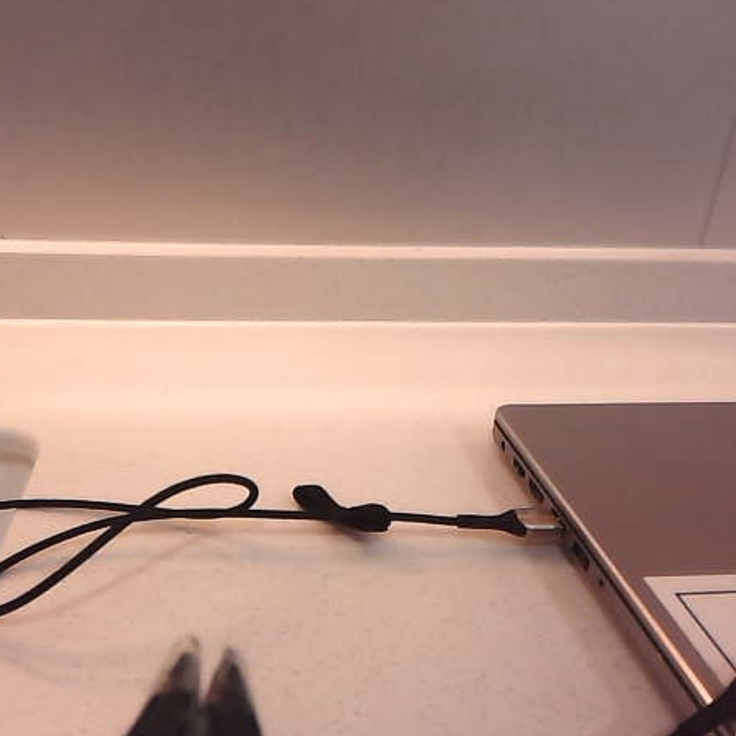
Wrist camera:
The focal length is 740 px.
Determine whether the laptop located at x=663, y=490 is within 10 cm of the end-effector fingertips.
=> No.
